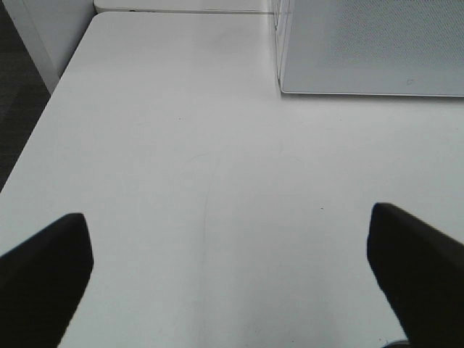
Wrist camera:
How much space is there between your fingertips and the white microwave @ <399, 47>, in inches? Roughly is fine.
=> 17in.
